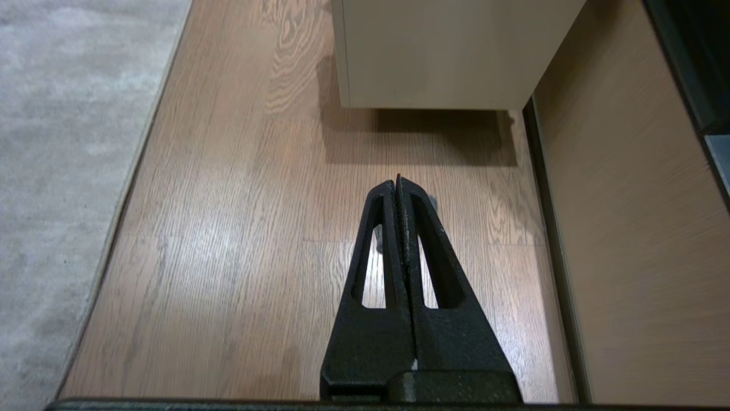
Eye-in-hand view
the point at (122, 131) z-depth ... 33.8 inches
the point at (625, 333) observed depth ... 20.0 inches
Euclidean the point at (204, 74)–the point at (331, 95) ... 13.1 inches
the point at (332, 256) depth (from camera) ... 28.6 inches
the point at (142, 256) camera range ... 29.0 inches
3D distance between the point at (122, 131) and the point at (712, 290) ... 42.4 inches
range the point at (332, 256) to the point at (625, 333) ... 19.4 inches
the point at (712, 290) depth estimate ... 14.8 inches
